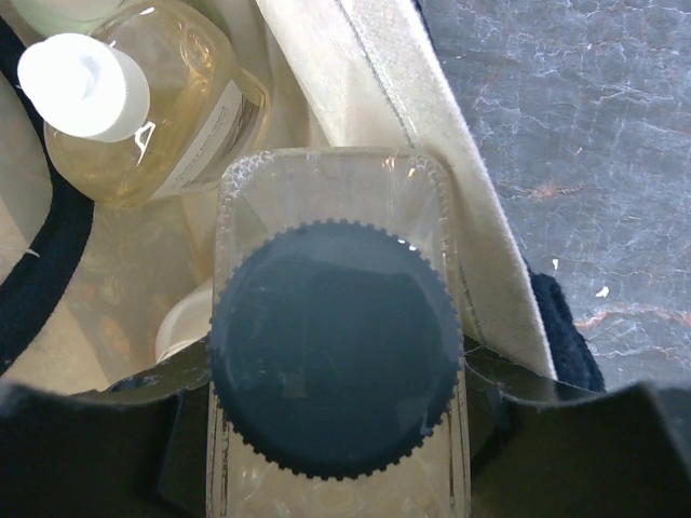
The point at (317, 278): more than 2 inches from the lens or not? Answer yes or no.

yes

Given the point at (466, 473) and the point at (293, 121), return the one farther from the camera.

point at (293, 121)

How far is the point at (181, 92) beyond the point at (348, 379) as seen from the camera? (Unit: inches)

3

